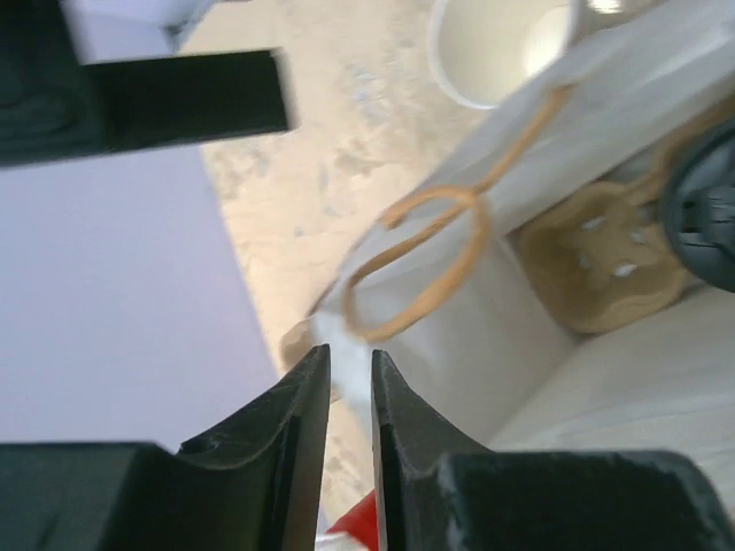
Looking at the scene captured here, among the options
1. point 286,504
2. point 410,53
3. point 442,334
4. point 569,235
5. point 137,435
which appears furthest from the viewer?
point 137,435

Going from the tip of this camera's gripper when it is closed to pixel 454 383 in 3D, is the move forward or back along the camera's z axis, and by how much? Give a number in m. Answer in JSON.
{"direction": "forward", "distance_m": 0.124}

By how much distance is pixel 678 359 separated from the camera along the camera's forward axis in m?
0.211

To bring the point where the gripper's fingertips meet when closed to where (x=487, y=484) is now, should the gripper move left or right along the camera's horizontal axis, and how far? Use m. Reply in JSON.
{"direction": "right", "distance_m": 0.016}

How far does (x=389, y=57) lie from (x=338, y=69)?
0.246 ft

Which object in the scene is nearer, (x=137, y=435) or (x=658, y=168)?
(x=658, y=168)

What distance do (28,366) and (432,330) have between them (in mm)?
534

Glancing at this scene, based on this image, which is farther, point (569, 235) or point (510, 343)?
point (569, 235)

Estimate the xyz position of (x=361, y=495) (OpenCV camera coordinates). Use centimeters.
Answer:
(-2.2, 33.8, 69.5)

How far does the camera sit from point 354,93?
496mm

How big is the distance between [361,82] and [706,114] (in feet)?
1.077

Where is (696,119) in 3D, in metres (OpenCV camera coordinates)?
(0.197, -0.097, 0.270)

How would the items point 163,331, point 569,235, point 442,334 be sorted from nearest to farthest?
point 442,334 → point 569,235 → point 163,331

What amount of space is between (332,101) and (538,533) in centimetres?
54.3

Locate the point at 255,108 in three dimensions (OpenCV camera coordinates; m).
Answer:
(-0.035, -0.050, 0.132)

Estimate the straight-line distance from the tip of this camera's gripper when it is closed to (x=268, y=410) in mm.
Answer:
61

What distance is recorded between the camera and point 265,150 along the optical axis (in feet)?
2.038

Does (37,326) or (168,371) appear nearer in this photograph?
(37,326)

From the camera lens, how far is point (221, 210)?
73.7cm

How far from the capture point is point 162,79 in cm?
12.0

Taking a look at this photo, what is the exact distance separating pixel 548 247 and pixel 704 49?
0.241 metres

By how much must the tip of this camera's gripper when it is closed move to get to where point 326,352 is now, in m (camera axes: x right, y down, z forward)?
(-0.007, -0.001, -0.007)

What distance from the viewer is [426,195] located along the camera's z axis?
15.5 cm

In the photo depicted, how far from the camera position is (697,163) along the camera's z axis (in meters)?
0.202

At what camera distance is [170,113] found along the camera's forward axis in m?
0.122

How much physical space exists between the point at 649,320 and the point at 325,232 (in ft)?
1.282

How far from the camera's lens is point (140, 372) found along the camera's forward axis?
0.623 metres
